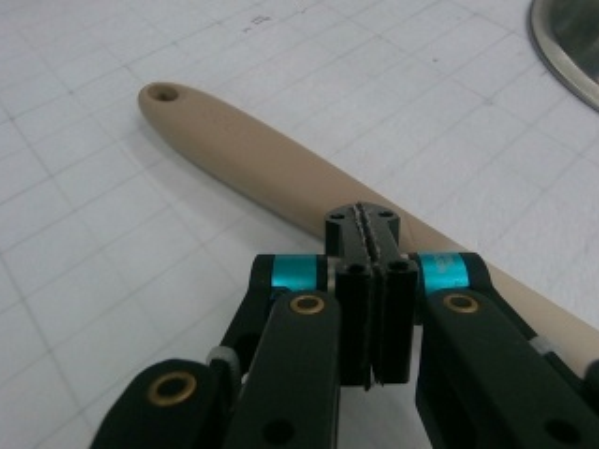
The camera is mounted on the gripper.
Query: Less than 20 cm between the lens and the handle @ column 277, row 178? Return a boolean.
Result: true
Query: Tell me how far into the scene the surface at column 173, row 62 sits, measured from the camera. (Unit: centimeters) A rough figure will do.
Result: 18 cm
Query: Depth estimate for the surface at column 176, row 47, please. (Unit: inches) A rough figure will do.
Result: 7 in
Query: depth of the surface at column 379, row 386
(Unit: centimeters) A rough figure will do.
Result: 10 cm
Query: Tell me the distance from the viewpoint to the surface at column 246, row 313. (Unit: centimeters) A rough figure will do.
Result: 7 cm
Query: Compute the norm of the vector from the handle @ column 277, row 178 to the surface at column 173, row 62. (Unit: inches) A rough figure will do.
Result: 4 in
